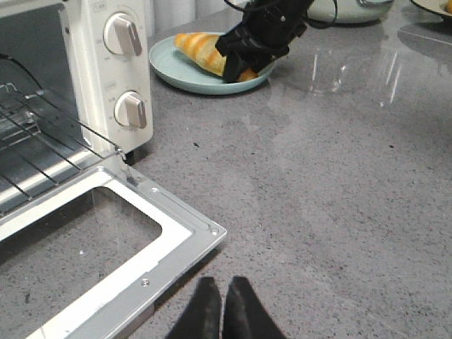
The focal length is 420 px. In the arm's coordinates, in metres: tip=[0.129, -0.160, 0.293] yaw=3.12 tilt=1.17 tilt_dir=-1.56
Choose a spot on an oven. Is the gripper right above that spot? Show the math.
Oven: at (52, 104)
Spot straight below the gripper: below the picture
Error right in the picture ≈ -0.181 m
Error up in the picture ≈ 0.306 m
Picture right, in the arm's axes = (cos(yaw), sin(yaw)) = (cos(3.12), sin(3.12)) = (-1.000, 0.022)
Picture up, in the arm's axes = (-sin(yaw), cos(yaw)) = (-0.022, -1.000)
Move = error right * picture right + error up * picture up = -0.181 * (-1.000, 0.022) + 0.306 * (-0.022, -1.000) = (0.174, -0.310) m
Goal = tip + move = (0.129, -0.160) + (0.174, -0.310) = (0.303, -0.470) m
Distance to move = sqrt(0.174^2 + (-0.310)^2) = 0.355 m
Lined up (within 0.02 m)? 0.355 >= 0.02, so no
